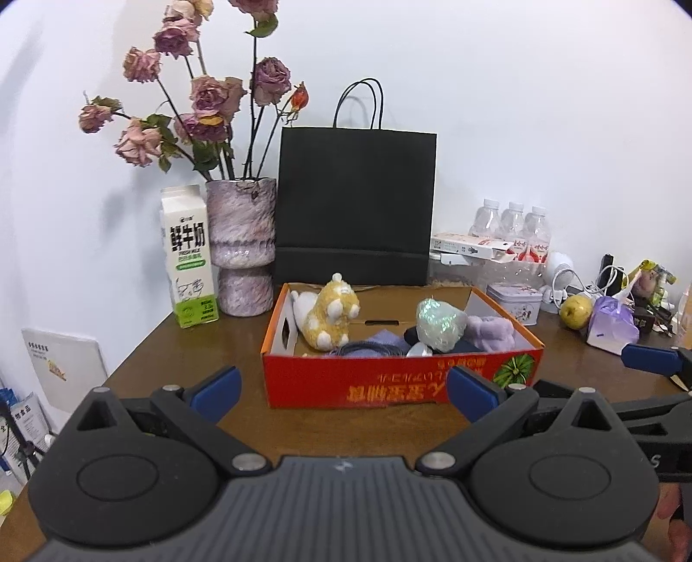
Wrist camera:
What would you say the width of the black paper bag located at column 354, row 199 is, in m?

0.249 m

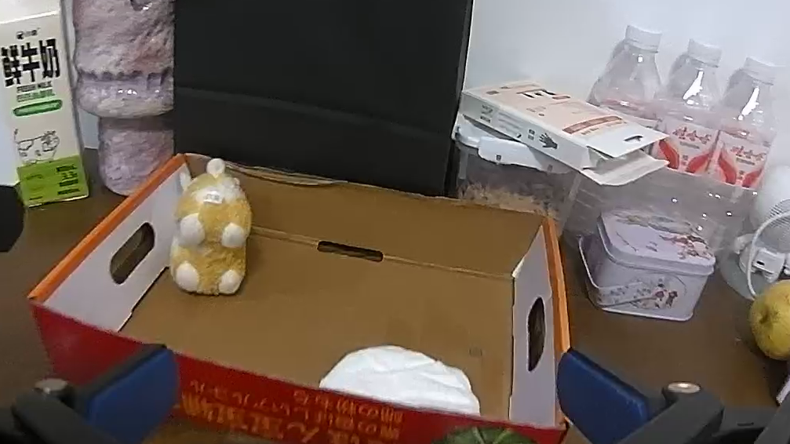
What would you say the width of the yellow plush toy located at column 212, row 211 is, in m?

0.053 m

